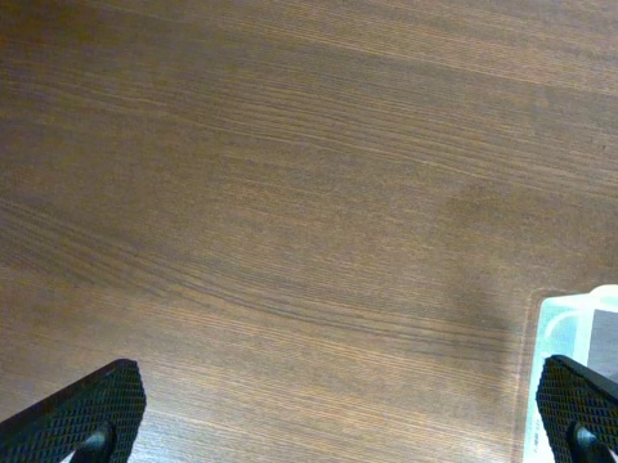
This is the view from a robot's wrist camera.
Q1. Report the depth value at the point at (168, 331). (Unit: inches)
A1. 15.7 inches

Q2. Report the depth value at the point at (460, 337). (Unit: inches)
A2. 14.4 inches

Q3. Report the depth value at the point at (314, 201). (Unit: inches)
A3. 15.7 inches

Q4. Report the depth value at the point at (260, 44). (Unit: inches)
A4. 16.8 inches

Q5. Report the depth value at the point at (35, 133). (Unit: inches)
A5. 17.4 inches

